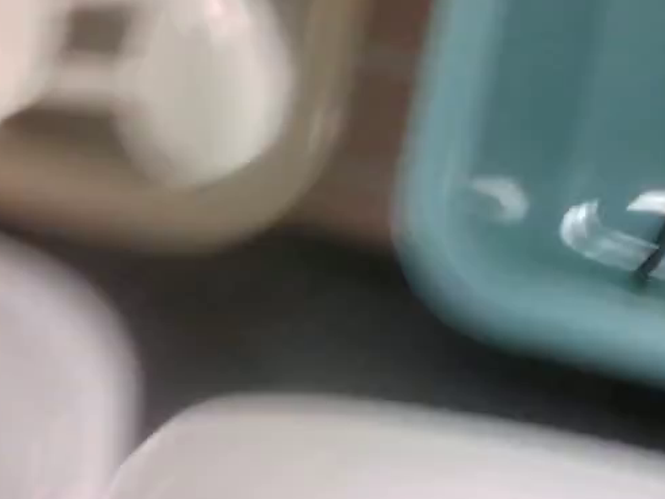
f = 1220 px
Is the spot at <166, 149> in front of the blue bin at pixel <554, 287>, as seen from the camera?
No
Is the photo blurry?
Yes, it's blurry.
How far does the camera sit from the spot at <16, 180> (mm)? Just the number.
294
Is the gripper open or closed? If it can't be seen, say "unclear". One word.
Unclear
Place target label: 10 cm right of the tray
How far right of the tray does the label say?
10 cm
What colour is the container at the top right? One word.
Teal
